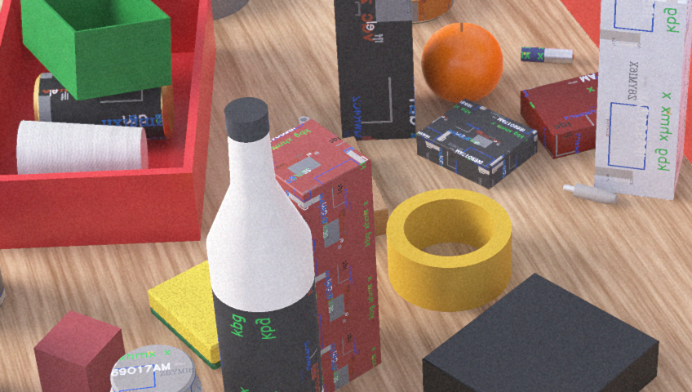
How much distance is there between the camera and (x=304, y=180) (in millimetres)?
1414

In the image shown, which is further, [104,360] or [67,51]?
[67,51]

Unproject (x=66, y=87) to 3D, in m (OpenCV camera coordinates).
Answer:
(-0.251, -0.097, 1.739)

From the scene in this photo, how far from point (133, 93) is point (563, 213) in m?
0.405

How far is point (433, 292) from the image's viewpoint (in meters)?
1.593

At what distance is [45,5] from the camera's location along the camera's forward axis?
68.95 inches

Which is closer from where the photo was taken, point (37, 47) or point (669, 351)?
point (669, 351)

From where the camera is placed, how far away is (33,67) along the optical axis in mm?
1914

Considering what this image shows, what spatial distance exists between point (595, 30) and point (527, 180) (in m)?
0.509

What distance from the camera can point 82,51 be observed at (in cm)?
170.0

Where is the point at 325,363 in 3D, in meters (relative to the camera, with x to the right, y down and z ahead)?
(-0.016, 0.131, 1.510)

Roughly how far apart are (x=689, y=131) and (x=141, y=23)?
2.033 feet

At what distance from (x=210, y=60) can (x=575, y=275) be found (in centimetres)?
44.2

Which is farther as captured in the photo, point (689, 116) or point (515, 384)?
point (689, 116)

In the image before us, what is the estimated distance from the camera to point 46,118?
1768 mm

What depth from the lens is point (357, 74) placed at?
1750 mm

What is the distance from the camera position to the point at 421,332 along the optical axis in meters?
1.585
